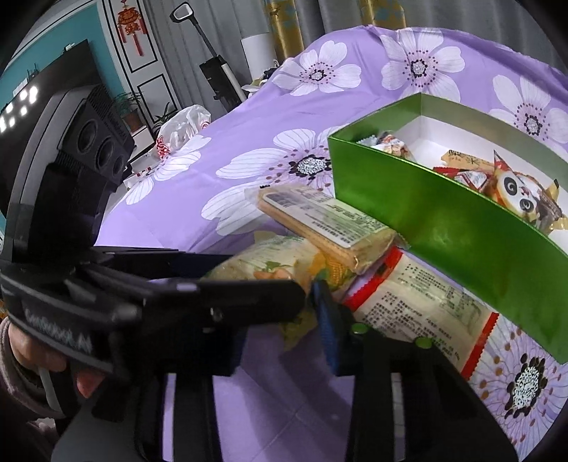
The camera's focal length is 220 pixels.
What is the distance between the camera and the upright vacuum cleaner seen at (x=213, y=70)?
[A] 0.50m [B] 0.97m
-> B
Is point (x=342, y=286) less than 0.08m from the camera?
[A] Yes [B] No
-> B
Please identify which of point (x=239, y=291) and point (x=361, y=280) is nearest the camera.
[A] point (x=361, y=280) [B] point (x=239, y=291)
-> B
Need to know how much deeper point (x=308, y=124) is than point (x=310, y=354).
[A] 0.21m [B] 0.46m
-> A
